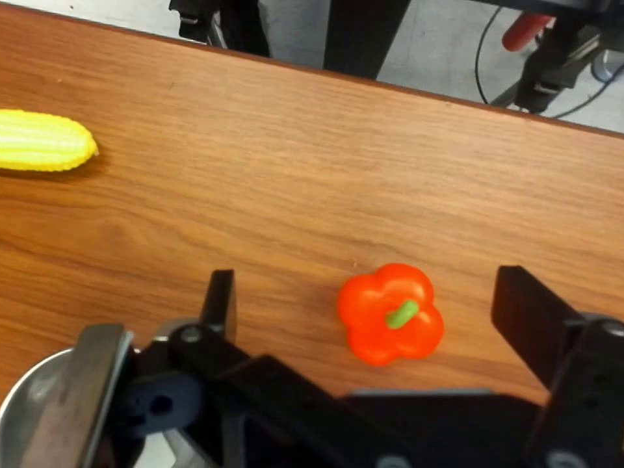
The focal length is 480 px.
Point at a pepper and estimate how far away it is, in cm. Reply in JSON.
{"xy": [389, 316], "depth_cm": 24.9}
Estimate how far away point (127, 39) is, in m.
0.299
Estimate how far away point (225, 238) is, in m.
0.294
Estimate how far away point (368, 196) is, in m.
0.290
